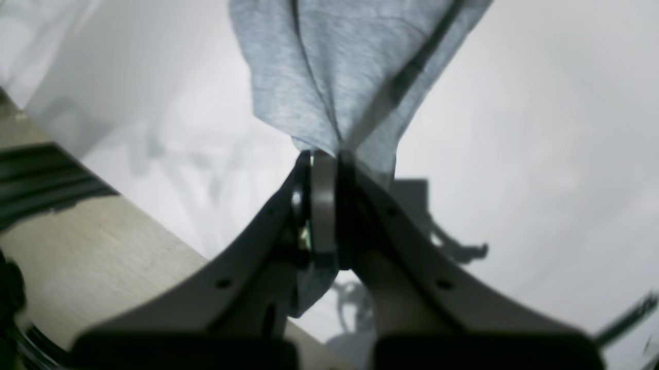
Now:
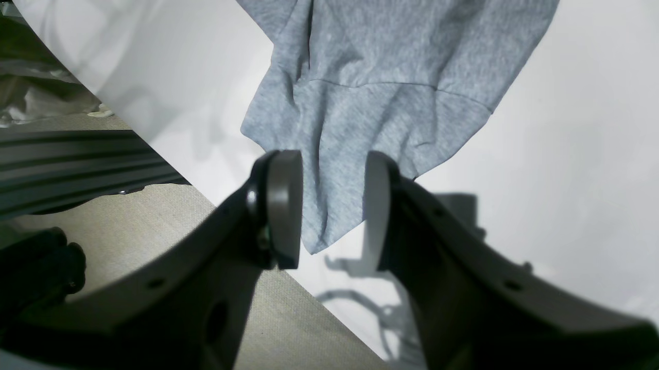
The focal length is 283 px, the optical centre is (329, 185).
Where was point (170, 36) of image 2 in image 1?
[95, 46]
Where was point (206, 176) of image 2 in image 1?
[146, 191]
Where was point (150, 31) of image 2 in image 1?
[71, 40]
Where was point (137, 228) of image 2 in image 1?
[74, 242]
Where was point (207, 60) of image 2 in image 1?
[139, 73]
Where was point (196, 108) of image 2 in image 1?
[130, 122]
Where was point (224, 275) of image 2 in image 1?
on the gripper
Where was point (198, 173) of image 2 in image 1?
[137, 189]
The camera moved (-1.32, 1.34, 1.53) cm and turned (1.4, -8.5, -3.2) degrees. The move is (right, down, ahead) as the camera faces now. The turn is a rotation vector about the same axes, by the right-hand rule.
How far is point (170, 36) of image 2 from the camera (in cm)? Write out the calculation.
Match in image 1: (95, 46)
Lens distortion: small
With the camera's turn undone = (95, 46) rotated by (-1.4, 8.5, 3.2) degrees = (167, 57)
Parallax in y = 57 - 36 = 21 px
Pixels from centre = 57 - 185 = -128 px
Depth = (focal length * move down - pixels from centre * move ahead) / parallax = (283 * 1.34 - (-128) * 1.53) / 21 = (379.22 - (-195.84)) / 21 = 575.06 / 21 = 27.4 cm
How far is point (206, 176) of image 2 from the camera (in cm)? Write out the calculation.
Match in image 1: (146, 191)
Lens distortion: small
With the camera's turn undone = (146, 191) rotated by (-1.4, 8.5, 3.2) degrees = (200, 189)
Parallax in y = 189 - 176 = 13 px
Pixels from centre = 189 - 185 = 4 px
Depth = (focal length * move down - pixels from centre * move ahead) / parallax = (283 * 1.34 - 4 * 1.53) / 13 = (379.22 - 6.12) / 13 = 373.1 / 13 = 28.7 cm
